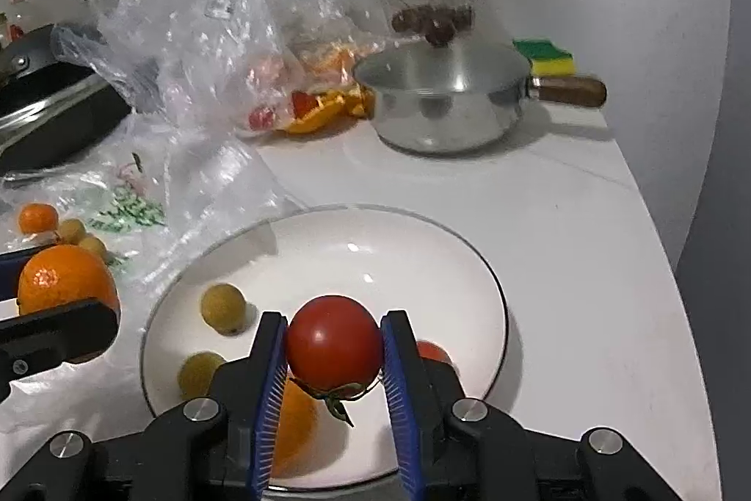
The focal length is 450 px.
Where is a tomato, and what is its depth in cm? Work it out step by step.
Location: (332, 345)
Edge pixels: (289, 326), (376, 377)
Size in pixels = √((376 - 289)² + (377 - 326)²) = 101 px
Physical size ≈ 2.6 cm
Distance from the camera = focal length × physical size / size in pixels = 450 × 2.6 / 101 = 11.6 cm
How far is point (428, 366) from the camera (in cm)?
9.5
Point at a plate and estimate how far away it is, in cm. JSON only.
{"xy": [494, 290], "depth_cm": 20.3}
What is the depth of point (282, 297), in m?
0.260
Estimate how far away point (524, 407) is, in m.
0.179
